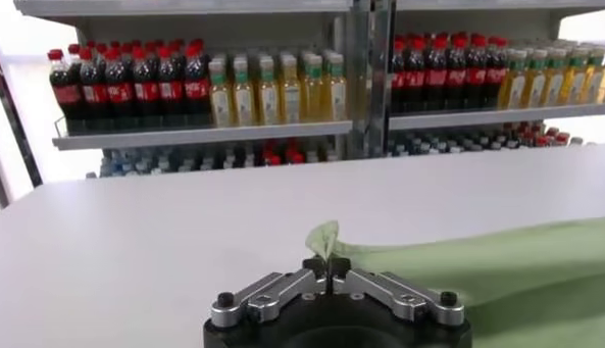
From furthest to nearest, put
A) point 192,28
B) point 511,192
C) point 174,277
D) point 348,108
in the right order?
1. point 192,28
2. point 348,108
3. point 511,192
4. point 174,277

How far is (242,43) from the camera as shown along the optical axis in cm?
128.0

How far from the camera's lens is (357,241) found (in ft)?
1.162

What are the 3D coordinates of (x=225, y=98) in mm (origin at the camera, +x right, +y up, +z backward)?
(-228, 225, -1012)

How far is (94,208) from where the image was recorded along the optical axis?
1.420 feet

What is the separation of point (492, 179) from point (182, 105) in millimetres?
853

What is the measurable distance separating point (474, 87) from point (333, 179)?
2.834ft

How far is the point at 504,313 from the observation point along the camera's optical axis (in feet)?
0.860

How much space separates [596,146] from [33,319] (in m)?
0.841

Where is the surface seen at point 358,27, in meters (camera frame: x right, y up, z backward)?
(0.160, 0.418, -0.965)

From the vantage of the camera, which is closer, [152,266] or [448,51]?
[152,266]

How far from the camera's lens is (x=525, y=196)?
0.435 metres

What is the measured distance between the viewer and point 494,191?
1.475 feet

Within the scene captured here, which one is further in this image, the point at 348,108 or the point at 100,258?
the point at 348,108

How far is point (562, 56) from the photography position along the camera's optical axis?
1.115 meters

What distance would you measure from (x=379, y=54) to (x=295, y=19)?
49.1cm

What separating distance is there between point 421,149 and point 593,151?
2.110 feet

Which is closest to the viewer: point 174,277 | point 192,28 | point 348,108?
point 174,277

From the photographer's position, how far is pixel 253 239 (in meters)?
0.362

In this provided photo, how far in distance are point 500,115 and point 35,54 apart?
1.821 meters

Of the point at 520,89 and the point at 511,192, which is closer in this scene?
the point at 511,192

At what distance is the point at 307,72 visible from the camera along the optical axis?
3.414 feet

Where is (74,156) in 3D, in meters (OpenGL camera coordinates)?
(-1.063, 0.080, -1.571)
